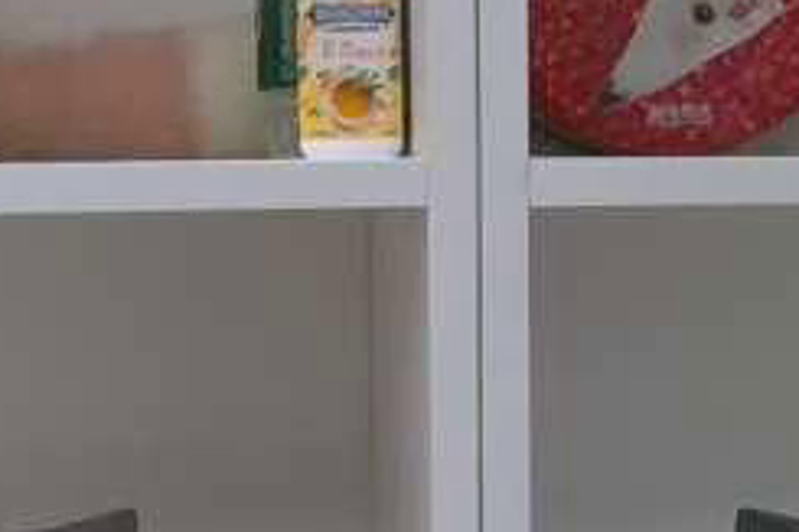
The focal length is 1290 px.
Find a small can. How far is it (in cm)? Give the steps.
Location: (350, 1)
Edge pixels: (296, 61), (401, 58)
Size in the image = √((401 - 296)² + (61 - 58)²) = 105 px
Physical size ≈ 4.1 cm
Distance from the camera = focal length × physical size / size in the image = 1290 × 4.1 / 105 = 50.4 cm
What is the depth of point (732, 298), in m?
0.737
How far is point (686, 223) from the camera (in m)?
0.731
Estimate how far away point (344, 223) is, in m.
0.712
